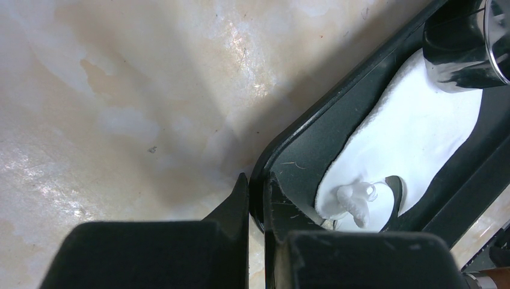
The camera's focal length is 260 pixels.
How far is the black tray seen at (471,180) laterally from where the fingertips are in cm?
Looks like 23.3 cm right.
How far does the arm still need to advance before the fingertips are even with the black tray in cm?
Close to 7.1 cm.
